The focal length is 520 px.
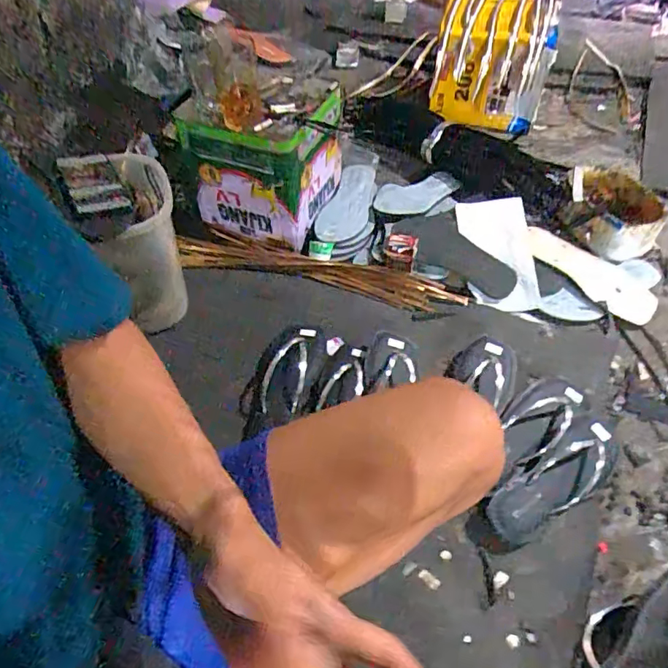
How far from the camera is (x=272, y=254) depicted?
3.314ft

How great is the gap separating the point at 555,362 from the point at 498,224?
290 mm

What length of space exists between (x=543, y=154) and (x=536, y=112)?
0.10 meters

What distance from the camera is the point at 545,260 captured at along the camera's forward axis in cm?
94.4

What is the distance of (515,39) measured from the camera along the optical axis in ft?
3.76

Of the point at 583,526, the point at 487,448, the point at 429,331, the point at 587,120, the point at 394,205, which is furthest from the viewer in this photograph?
the point at 587,120

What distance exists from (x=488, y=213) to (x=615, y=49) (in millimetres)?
1293

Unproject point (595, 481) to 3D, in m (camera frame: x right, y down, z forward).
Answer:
(0.341, 0.192, 0.677)

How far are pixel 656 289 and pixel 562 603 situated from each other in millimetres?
603

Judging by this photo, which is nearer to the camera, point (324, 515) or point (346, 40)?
point (324, 515)

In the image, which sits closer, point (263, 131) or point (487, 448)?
point (487, 448)

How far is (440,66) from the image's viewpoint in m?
1.21

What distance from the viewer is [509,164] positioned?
1.05 meters

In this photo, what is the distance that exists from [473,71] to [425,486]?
1088 millimetres

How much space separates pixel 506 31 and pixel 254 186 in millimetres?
690

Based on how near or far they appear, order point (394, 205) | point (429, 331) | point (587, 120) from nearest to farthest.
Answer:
1. point (429, 331)
2. point (394, 205)
3. point (587, 120)

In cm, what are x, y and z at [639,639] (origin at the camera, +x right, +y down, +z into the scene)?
(33.6, 33.5, 57.1)

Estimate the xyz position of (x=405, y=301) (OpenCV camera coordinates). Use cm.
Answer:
(12.8, -5.8, 91.9)

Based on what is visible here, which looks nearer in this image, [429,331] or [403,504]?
[403,504]

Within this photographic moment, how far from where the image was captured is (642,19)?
1634 mm

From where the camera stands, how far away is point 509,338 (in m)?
0.86

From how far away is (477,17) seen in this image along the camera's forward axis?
3.728ft

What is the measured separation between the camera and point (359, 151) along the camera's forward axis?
1233 millimetres
